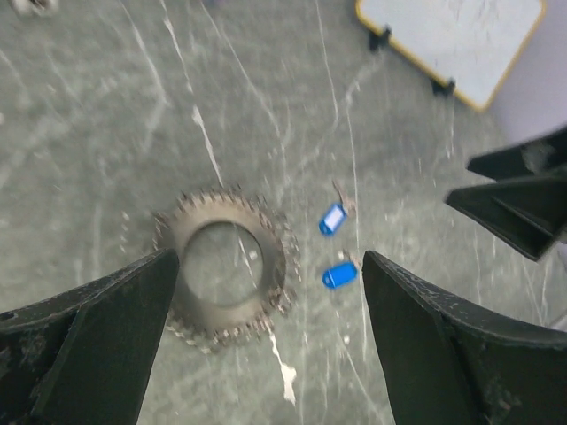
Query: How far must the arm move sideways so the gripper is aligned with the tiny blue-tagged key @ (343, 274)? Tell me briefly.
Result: Something like 6.7 cm to the right.
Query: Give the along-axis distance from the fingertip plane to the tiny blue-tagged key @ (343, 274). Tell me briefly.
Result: Around 12.7 cm to go.
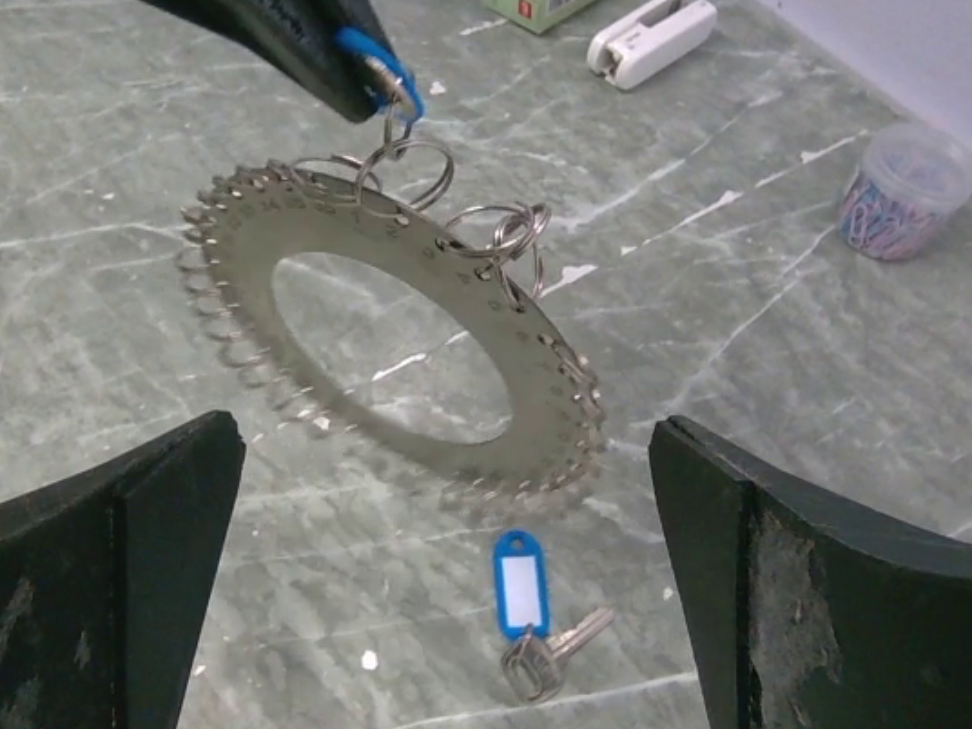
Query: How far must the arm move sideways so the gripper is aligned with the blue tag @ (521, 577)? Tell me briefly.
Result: Something like 2.4 cm to the right.
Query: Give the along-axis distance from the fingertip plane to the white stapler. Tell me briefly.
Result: Around 39.8 cm to go.
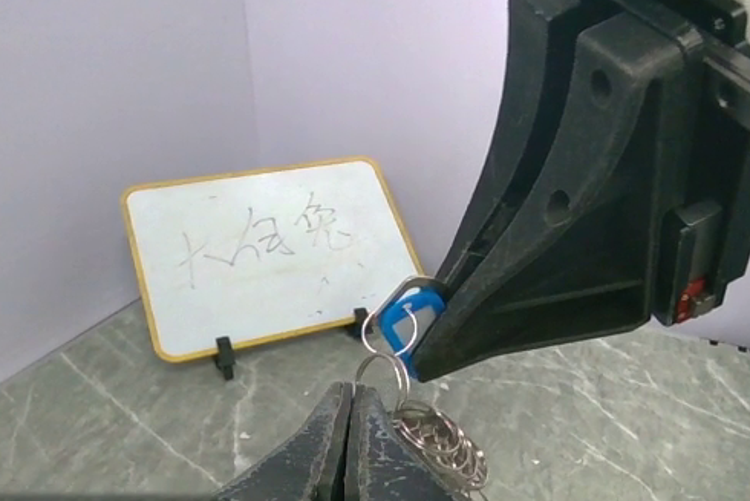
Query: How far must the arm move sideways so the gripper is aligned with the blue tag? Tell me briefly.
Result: Something like 0.6 cm to the right.
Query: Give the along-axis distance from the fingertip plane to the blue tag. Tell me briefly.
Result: Around 4.8 cm to go.
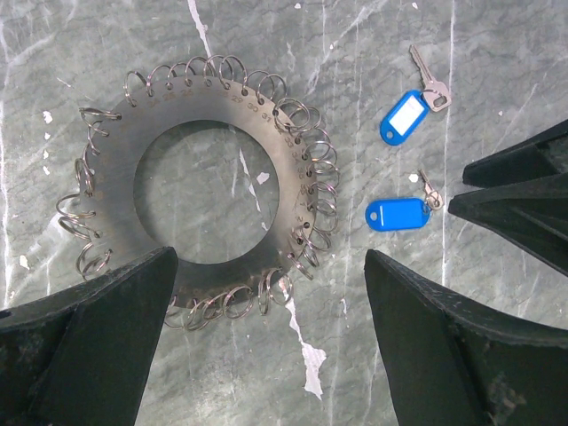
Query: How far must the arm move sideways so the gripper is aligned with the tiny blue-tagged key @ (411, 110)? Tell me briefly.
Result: Something like 9.1 cm to the right.
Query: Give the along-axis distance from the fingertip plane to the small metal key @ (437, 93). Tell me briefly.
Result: Around 15.6 cm to go.
